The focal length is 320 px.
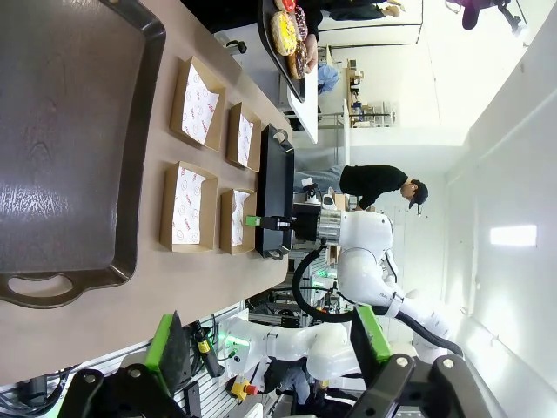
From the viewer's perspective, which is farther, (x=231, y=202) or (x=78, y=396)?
(x=231, y=202)

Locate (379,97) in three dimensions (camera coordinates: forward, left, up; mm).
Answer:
(4764, -1651, 1899)

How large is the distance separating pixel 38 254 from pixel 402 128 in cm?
447.1

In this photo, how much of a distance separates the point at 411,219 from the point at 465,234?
105.5cm

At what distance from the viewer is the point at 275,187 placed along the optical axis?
100.1 cm

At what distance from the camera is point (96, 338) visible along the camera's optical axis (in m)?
0.339

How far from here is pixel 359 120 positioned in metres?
4.676

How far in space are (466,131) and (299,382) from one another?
11.879ft

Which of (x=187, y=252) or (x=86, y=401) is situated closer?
(x=86, y=401)

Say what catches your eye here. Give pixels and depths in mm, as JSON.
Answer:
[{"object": "red stop button", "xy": [248, 388], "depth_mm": 1028}]

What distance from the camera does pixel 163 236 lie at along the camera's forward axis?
0.483 m

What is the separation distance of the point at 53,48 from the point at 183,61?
0.920 feet

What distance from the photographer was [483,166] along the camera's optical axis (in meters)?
2.992

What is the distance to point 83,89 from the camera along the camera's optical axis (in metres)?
0.310

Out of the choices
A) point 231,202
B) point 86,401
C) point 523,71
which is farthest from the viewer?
point 523,71

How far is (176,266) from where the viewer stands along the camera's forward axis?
52.0cm

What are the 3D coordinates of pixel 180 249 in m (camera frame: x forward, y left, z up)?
(0.515, 0.166, -0.062)

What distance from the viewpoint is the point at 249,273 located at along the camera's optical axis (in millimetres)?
832
